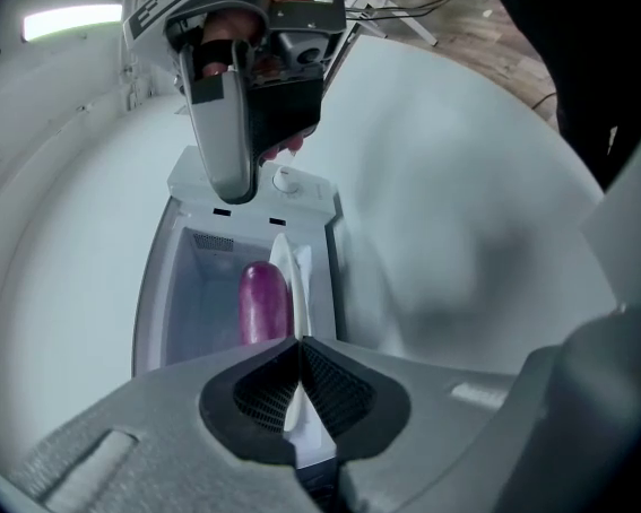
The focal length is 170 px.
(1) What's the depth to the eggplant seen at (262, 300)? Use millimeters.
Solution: 134 millimeters
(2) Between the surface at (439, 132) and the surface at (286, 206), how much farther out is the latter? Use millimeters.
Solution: 109 millimeters
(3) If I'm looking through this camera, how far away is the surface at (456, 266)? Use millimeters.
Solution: 126 millimeters
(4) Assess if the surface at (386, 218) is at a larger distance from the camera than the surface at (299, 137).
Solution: yes
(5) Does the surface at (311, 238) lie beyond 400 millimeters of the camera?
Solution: no
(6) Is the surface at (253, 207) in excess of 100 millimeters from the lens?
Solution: yes
